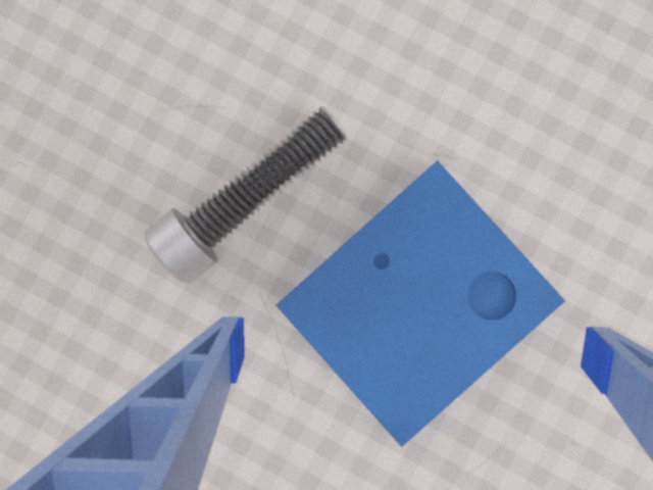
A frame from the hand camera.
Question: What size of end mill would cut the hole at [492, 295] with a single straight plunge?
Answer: roughly 1.7 centimeters

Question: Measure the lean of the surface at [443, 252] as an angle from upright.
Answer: roughly 90°

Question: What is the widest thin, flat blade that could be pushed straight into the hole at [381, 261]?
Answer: roughly 0.6 centimeters

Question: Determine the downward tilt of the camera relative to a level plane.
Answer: roughly 88°

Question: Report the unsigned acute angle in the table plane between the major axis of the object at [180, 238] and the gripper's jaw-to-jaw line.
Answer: roughly 40°

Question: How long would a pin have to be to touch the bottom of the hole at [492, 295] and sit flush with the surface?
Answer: roughly 0.4 centimeters

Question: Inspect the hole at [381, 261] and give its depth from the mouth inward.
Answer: roughly 0.3 centimeters

